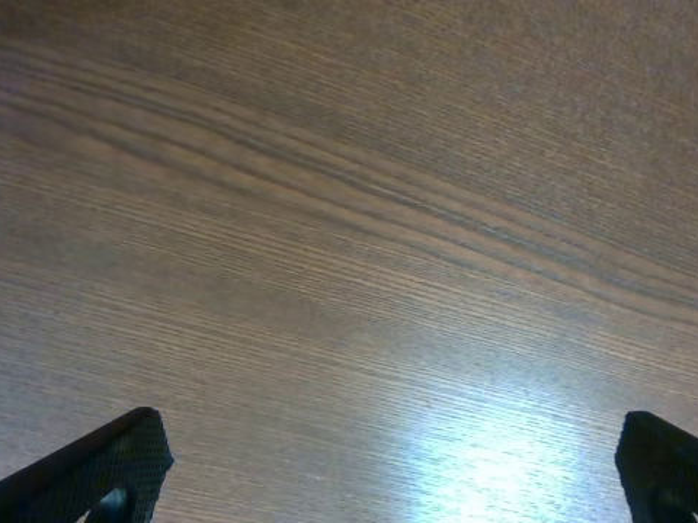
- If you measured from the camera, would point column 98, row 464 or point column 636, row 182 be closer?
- point column 98, row 464
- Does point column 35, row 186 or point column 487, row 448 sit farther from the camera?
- point column 487, row 448
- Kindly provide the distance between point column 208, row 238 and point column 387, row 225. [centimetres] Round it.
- about 9 centimetres
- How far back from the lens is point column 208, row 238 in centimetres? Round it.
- about 23 centimetres
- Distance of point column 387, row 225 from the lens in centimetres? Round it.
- about 23 centimetres
